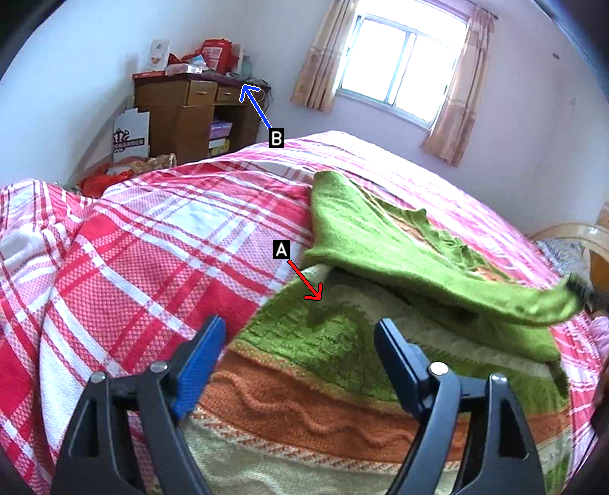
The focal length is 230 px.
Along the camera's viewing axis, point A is 0.13 m out.
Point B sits 1.45 m from the camera.
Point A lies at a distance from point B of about 1.98 m.
